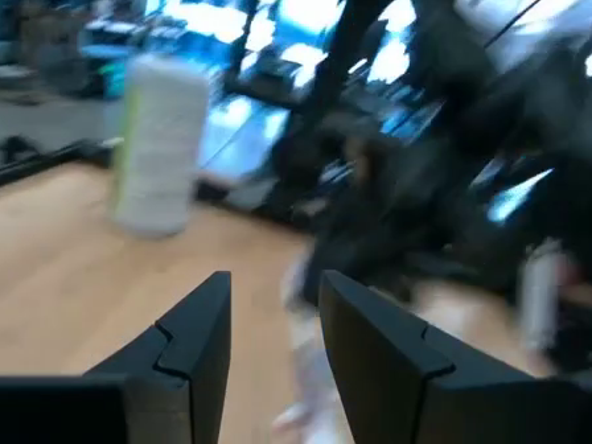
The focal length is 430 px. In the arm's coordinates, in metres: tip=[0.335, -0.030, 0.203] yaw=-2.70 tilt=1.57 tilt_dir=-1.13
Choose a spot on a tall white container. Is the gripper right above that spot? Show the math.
Tall white container: pixel (167, 98)
Where the gripper would land: below the image
Error right in the image: about -0.086 m
Error up in the image: about 0.402 m
Image right, in the arm's axes = (cos(yaw), sin(yaw)) = (cos(-2.70), sin(-2.70)) = (-0.904, -0.427)
Image up, in the arm's axes = (-sin(yaw), cos(yaw)) = (0.427, -0.904)
Move = error right * image right + error up * image up = -0.086 * (-0.904, -0.427) + 0.402 * (0.427, -0.904) = (0.249, -0.327) m
Goal = tip + move = (0.335, -0.030) + (0.249, -0.327) = (0.584, -0.357) m
Distance to move = sqrt(0.249^2 + (-0.327)^2) = 0.411 m
Lined up (within 0.02 m)? 0.411 >= 0.02, so no
